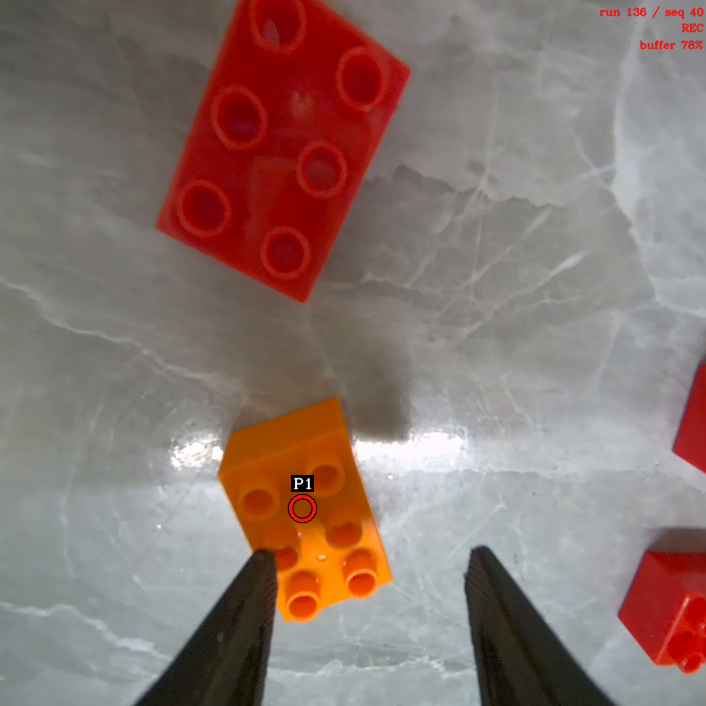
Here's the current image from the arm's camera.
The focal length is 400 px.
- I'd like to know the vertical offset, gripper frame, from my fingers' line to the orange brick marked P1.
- Shift 1.0 cm up to line up.
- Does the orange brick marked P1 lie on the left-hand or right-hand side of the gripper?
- The orange brick marked P1? left.
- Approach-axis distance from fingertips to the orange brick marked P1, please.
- It's 0.9 cm.
